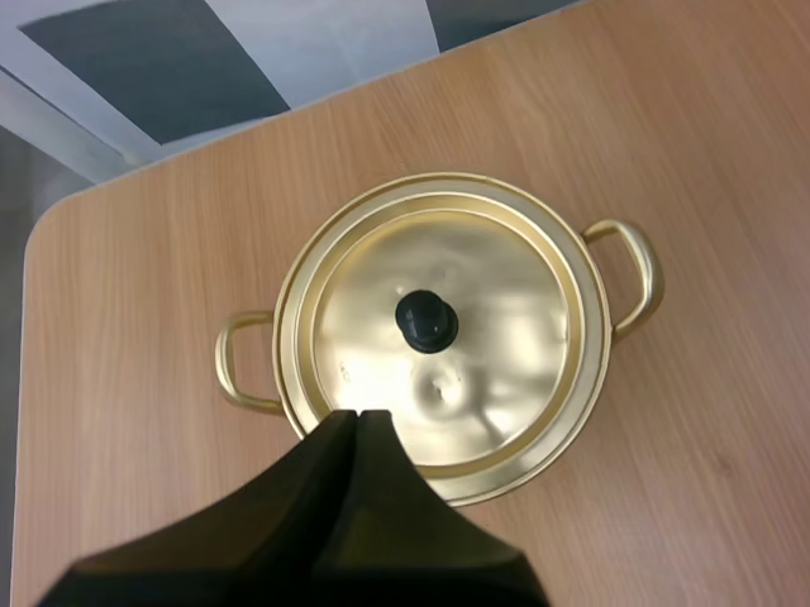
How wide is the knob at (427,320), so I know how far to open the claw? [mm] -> It's about 26 millimetres across.
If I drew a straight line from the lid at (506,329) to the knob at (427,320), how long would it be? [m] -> It's about 0.045 metres.
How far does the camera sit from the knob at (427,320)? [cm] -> Looks like 22.3 centimetres.
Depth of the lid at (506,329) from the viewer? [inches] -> Its depth is about 9.6 inches.
